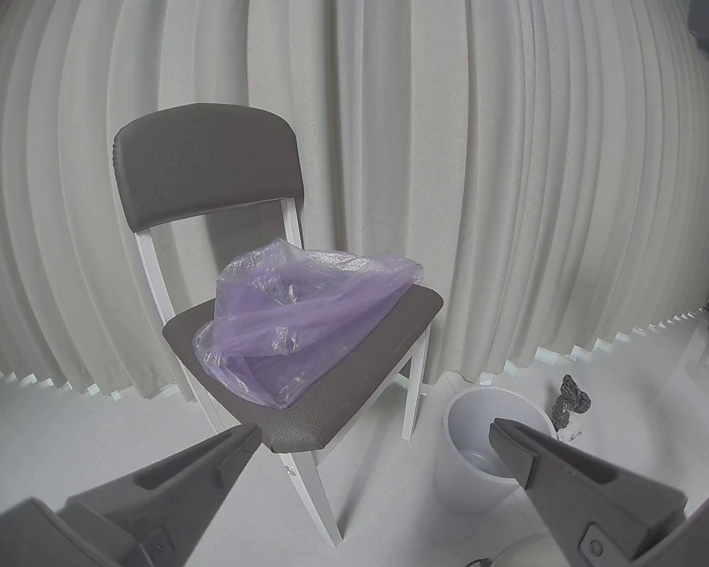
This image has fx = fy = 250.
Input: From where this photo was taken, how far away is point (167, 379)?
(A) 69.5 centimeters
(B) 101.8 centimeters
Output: (A) 69.5 centimeters
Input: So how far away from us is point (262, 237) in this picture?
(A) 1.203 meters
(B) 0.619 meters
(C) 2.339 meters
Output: (B) 0.619 meters
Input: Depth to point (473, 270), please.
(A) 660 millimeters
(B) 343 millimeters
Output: (A) 660 millimeters
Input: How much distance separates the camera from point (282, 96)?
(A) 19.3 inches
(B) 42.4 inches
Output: (A) 19.3 inches
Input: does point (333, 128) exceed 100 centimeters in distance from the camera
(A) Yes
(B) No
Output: (B) No
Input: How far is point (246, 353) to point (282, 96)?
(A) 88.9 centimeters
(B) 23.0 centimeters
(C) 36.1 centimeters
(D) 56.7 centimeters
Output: (D) 56.7 centimeters
